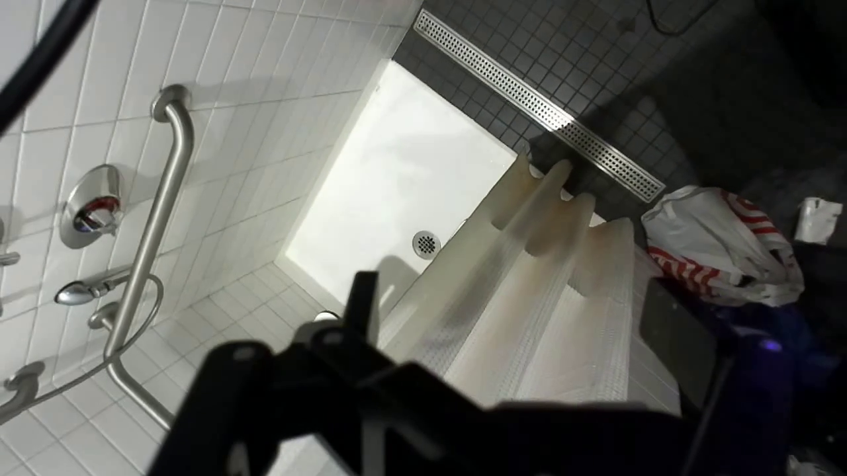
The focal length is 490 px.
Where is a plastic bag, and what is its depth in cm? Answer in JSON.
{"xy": [721, 244], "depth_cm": 132.7}
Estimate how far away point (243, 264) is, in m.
1.84
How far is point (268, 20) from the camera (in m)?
1.02
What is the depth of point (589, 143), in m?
1.55
